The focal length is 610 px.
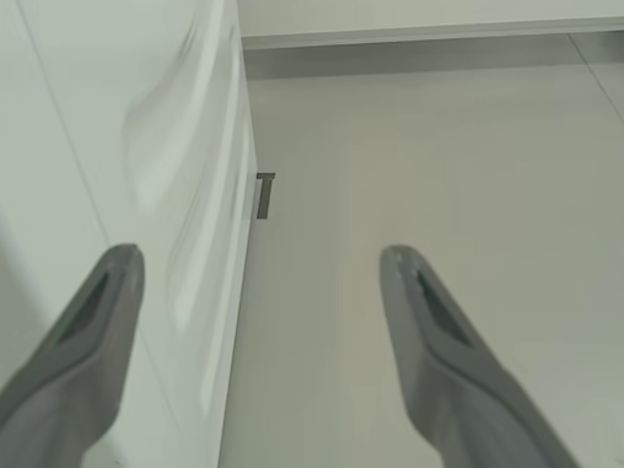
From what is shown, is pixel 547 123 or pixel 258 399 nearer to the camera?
pixel 258 399

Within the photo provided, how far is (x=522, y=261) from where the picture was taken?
611mm

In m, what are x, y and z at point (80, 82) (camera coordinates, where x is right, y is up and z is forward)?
(-0.082, 0.052, 0.205)

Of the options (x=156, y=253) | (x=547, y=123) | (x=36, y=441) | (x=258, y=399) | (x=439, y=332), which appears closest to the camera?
(x=36, y=441)

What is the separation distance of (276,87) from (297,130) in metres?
0.132

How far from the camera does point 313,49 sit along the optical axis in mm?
1020

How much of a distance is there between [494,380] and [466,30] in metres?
0.822

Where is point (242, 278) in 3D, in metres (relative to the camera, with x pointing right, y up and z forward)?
(-0.072, -0.043, 0.584)

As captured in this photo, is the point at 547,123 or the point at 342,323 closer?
the point at 342,323

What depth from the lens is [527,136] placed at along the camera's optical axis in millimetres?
776

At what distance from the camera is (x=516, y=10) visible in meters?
0.819

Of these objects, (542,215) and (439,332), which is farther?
(542,215)

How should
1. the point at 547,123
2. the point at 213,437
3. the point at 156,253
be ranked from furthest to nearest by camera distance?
1. the point at 547,123
2. the point at 213,437
3. the point at 156,253

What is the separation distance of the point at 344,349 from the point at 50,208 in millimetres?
383

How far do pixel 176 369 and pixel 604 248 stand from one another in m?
0.456

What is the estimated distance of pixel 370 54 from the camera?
3.232 feet

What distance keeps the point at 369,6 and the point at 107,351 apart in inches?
31.10

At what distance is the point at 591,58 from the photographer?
923 millimetres

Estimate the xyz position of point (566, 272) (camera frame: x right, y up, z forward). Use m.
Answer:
(0.227, -0.036, 0.595)

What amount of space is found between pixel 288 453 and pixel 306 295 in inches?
6.53

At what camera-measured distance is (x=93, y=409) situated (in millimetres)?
81

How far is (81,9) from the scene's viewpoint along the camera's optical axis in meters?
0.207

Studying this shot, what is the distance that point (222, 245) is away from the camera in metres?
0.485
